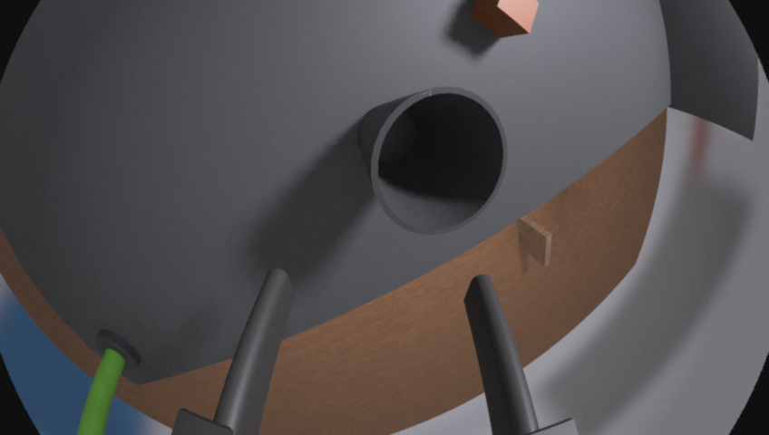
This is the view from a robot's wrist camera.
### Hey, is the hand aimed at the cup to within about 2.8 centimeters?
nope

### Left of the end effector or right of it, where's the point at 196,14?
left

### Can you tell how far the block is from the camera? Measure in cm. A rough figure will do. Just the number.
14

### how far ahead along the gripper direction is the cup
Measure in cm. A rough figure will do. Just the number.
10

